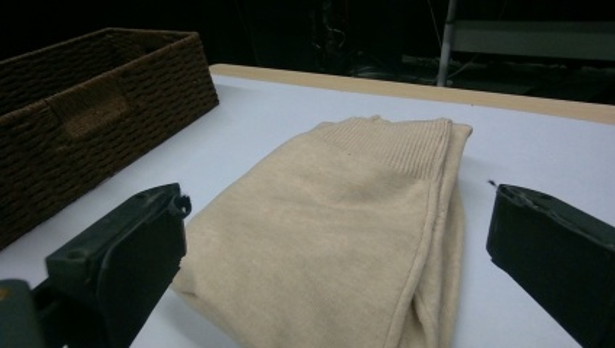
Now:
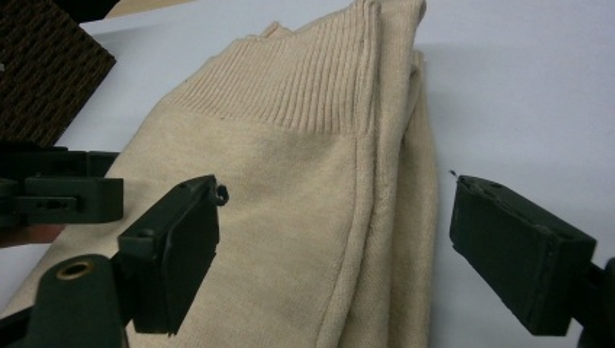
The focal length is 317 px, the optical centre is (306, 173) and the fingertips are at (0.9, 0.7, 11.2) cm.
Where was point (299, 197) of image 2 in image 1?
[391, 206]
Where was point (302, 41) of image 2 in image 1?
[401, 128]
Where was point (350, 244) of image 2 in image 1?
[424, 231]
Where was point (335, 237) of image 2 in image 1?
[415, 227]
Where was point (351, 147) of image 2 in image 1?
[426, 186]
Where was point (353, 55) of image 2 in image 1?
[435, 142]
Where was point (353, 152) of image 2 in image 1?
[427, 189]
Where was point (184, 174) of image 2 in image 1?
[324, 176]
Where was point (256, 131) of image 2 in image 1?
[373, 164]
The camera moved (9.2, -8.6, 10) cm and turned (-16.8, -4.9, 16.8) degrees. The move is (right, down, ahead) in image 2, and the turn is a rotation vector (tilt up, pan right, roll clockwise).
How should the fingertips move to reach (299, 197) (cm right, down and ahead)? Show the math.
In image 1: (391, 206)
Lens distortion: small
Corrected for the turn = (391, 206) rotated by (16.8, 4.9, -16.8) degrees = (415, 81)
Disparity in x = 415 - 299 = 116 px
Pixels from centre = 415 - 306 = 109 px
Depth = (focal length * move right - pixels from centre * move ahead) / disparity = (317 * 9.2 - 109 * 10) / 116 = (2916.4 - 1090) / 116 = 1826.4 / 116 = 15.7 cm
Right of the camera = (x - centre x) * depth / focal length = (299 - 306) * 15.7 / 317 = -0.3 cm
Down from the camera = (y - centre y) * depth / focal length = (197 - 173) * 15.7 / 317 = 1.2 cm
From the fingertips = (right, down, depth) - fingertips = (-0.3, 1.2, 15.7) - (0.9, 0.7, 11.2) = (-1.2, 0.5, 4.5) cm
Between the fingers? no
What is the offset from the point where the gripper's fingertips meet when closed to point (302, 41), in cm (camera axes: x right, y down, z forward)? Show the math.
In image 1: (401, 128)
Lens distortion: small
Corrected for the turn = (401, 128) rotated by (16.8, 4.9, -16.8) degrees = (409, -11)
Disparity in x = 409 - 302 = 107 px
Pixels from centre = 409 - 306 = 103 px
Depth = (focal length * move right - pixels from centre * move ahead) / disparity = (317 * 9.2 - 103 * 10) / 107 = (2916.4 - 1030) / 107 = 1886.4 / 107 = 17.6 cm
Right of the camera = (x - centre x) * depth / focal length = (302 - 306) * 17.6 / 317 = -0.2 cm
Down from the camera = (y - centre y) * depth / focal length = (41 - 173) * 17.6 / 317 = -7.3 cm
From the fingertips = (right, down, depth) - fingertips = (-0.2, -7.3, 17.6) - (0.9, 0.7, 11.2) = (-1.1, -8.0, 6.4) cm
Between the fingers? no
